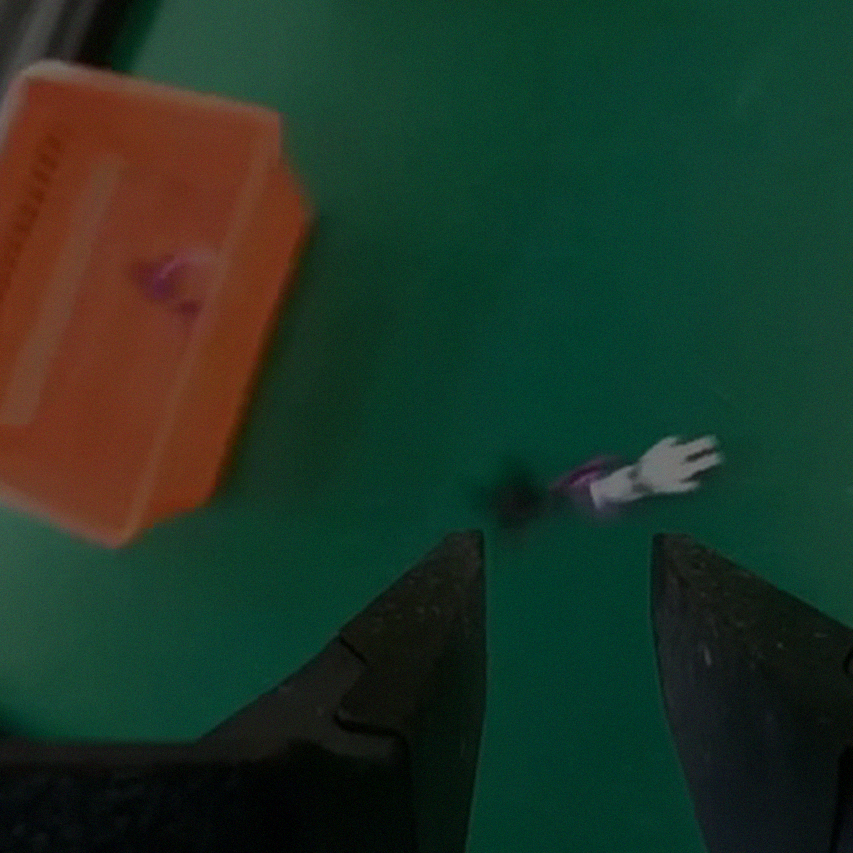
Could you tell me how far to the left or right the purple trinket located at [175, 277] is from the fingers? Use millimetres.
left by 141
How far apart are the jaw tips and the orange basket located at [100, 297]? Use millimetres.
304
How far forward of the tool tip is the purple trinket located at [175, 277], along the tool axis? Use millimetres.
245
